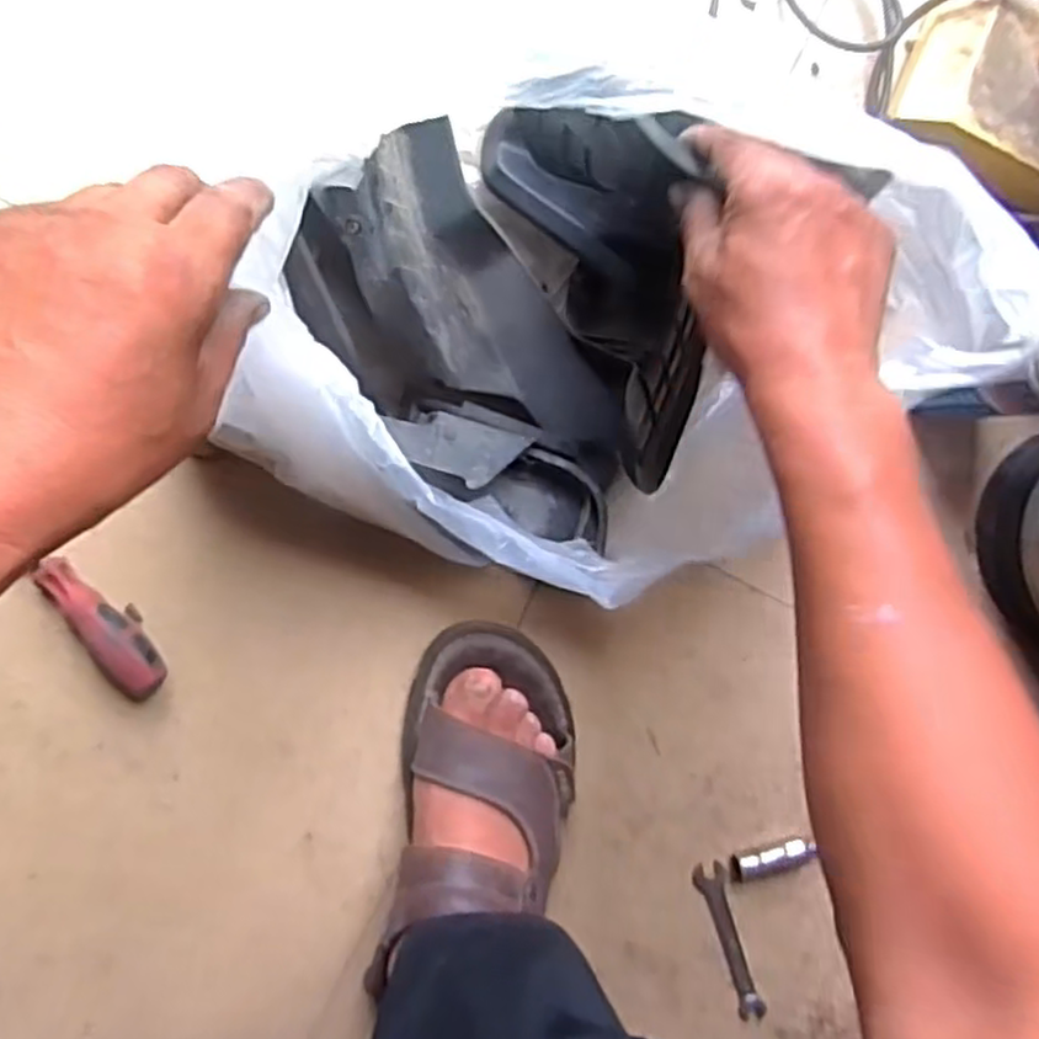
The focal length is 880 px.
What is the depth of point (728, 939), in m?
0.615
